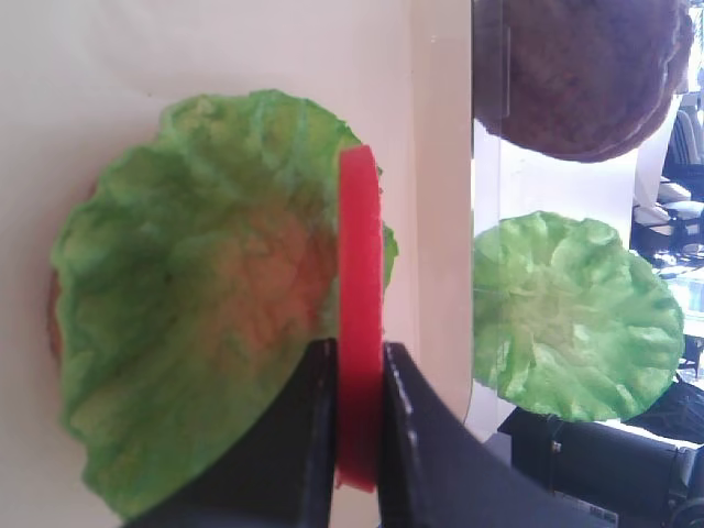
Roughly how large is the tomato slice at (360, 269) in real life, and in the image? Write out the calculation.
Real span ≈ 6.9 cm
Opposite edges: (359, 487), (361, 146)
Span in the image = √((361 - 359)² + (487 - 146)²) = 341 px
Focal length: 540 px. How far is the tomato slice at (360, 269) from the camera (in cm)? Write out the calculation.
Distance = focal length × real span / span in the image = 540 × 6.9 / 341 = 10.9 cm
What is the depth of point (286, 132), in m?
0.15
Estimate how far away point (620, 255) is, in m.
0.27
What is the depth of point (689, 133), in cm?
242.6
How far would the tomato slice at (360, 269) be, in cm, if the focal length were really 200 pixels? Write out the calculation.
Distance = focal length × real span / span in the image = 200 × 6.9 / 341 = 4.0 cm
